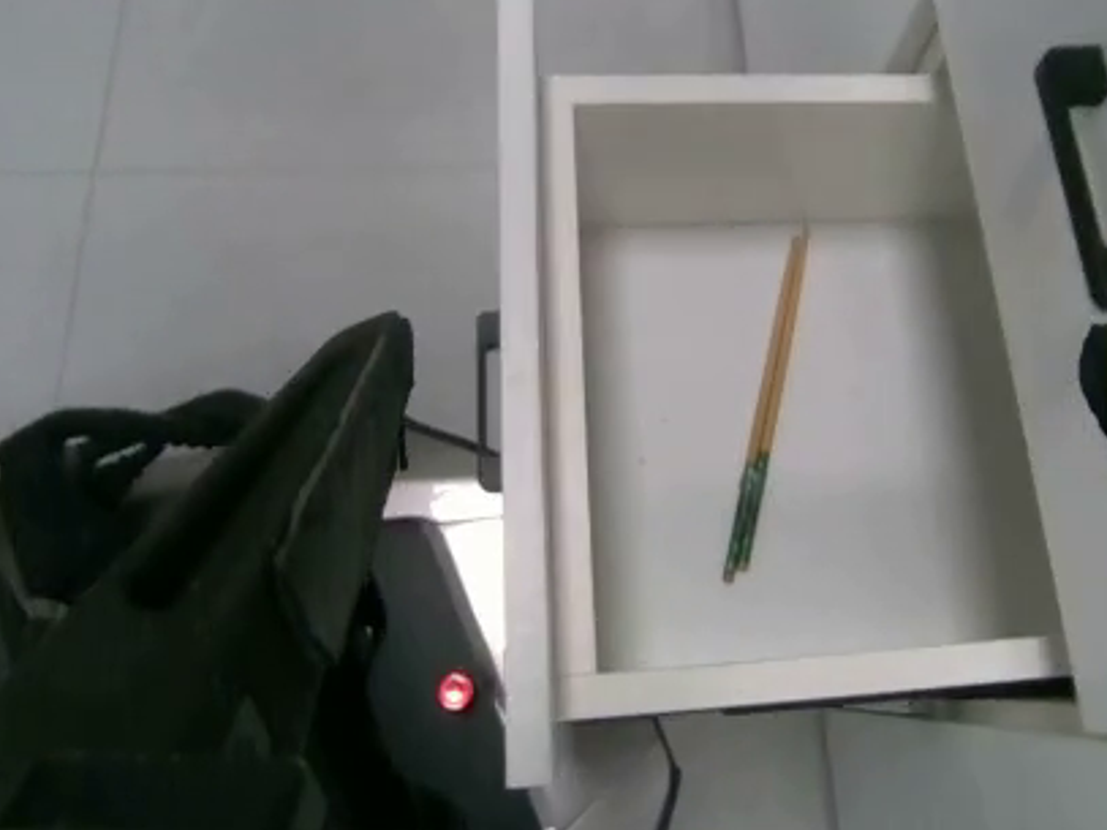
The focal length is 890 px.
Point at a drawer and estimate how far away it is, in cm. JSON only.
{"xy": [670, 170], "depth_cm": 55.2}
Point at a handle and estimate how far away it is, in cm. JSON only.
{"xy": [1075, 85], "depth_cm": 30.7}
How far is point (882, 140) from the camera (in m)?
0.533
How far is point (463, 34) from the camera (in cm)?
106.9
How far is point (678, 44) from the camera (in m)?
1.070
